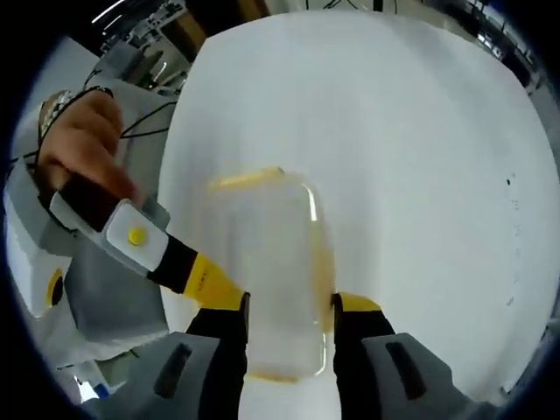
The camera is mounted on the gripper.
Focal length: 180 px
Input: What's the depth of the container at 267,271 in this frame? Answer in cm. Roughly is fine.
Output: 20cm
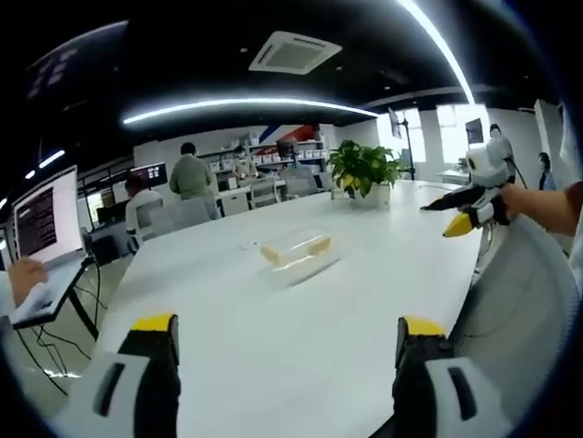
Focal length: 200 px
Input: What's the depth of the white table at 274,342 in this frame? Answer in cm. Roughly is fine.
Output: 25cm
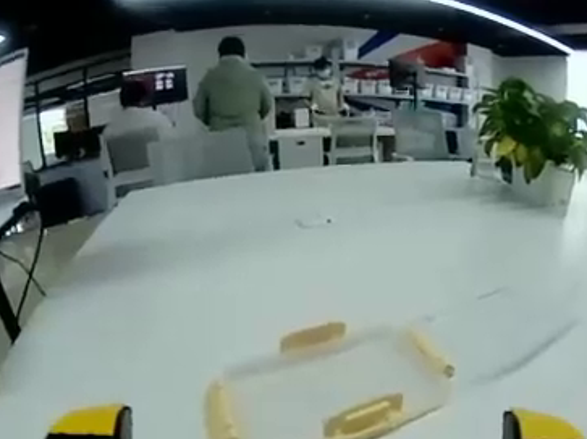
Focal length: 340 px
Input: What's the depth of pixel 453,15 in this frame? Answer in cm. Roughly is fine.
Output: 474cm
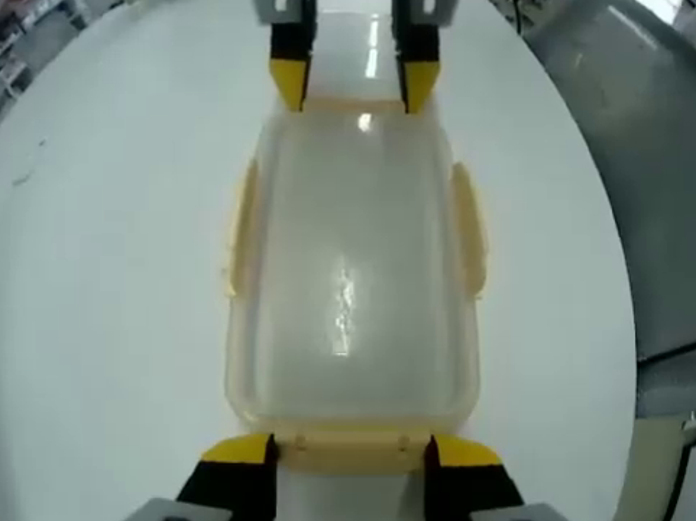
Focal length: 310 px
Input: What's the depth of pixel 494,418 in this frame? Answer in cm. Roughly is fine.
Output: 12cm
